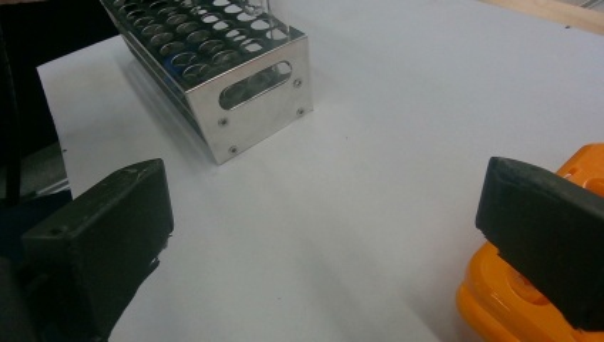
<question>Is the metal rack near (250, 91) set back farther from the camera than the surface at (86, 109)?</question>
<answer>No</answer>
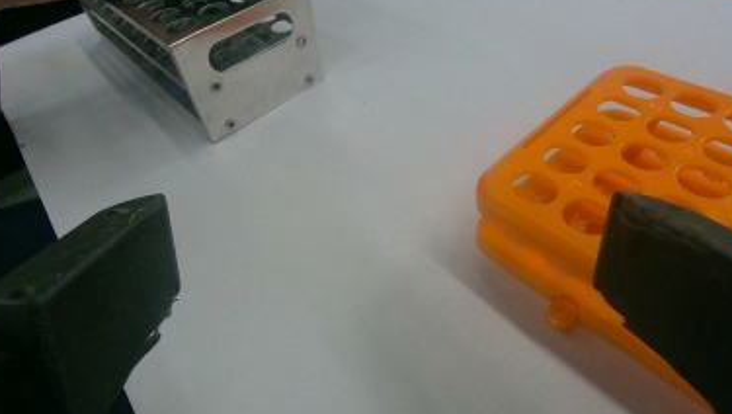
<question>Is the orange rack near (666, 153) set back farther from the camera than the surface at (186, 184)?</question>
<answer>No</answer>
